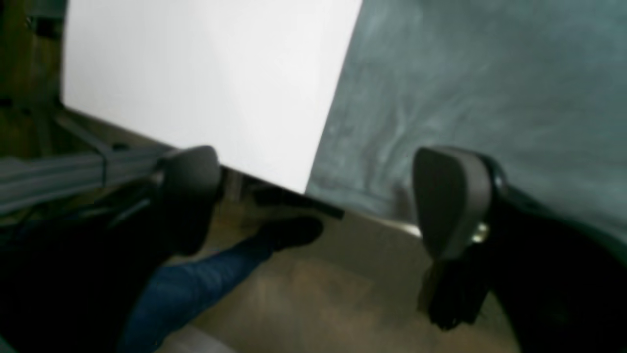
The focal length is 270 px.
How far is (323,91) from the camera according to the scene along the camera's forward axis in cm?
15.9

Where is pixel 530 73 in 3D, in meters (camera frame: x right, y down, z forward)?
(0.104, -0.052, 0.130)

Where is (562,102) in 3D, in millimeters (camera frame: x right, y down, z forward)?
(119, -37, 128)

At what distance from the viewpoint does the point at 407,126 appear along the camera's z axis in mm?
150

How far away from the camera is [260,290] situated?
1053 millimetres

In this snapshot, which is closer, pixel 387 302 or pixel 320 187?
pixel 320 187

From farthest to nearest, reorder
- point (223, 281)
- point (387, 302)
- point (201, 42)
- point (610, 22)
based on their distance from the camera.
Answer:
point (387, 302) > point (223, 281) > point (201, 42) > point (610, 22)

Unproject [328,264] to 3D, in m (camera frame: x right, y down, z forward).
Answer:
(0.036, 0.305, 0.950)

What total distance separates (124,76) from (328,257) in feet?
2.766

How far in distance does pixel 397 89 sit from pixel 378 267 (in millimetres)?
837

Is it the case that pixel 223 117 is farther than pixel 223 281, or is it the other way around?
pixel 223 281

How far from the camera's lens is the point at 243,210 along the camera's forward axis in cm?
101.3

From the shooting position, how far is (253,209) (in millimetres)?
999

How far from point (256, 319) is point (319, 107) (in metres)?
1.132

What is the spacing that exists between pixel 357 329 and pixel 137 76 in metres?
1.015

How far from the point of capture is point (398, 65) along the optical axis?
0.479ft

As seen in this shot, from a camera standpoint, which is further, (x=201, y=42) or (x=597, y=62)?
(x=201, y=42)

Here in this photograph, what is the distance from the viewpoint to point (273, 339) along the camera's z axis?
106.9cm

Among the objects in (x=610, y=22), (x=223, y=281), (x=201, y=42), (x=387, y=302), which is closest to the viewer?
(x=610, y=22)

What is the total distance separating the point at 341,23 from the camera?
0.150m

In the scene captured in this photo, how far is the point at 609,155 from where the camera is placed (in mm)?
126

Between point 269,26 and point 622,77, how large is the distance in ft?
0.596

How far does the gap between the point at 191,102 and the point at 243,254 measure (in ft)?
2.089
